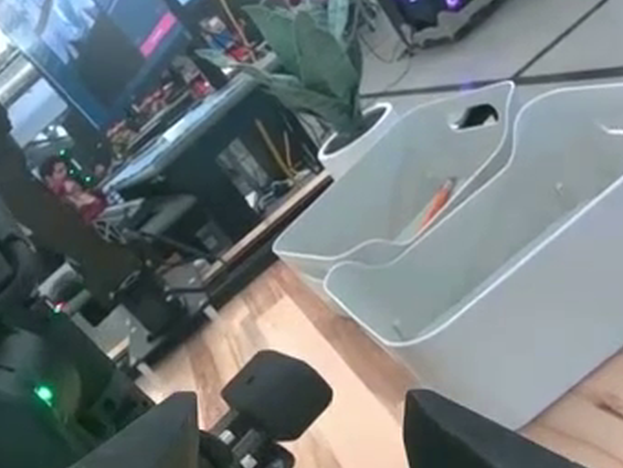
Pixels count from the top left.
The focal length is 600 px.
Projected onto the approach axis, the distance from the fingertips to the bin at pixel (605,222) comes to 16.7 centimeters.
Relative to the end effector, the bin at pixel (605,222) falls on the right.
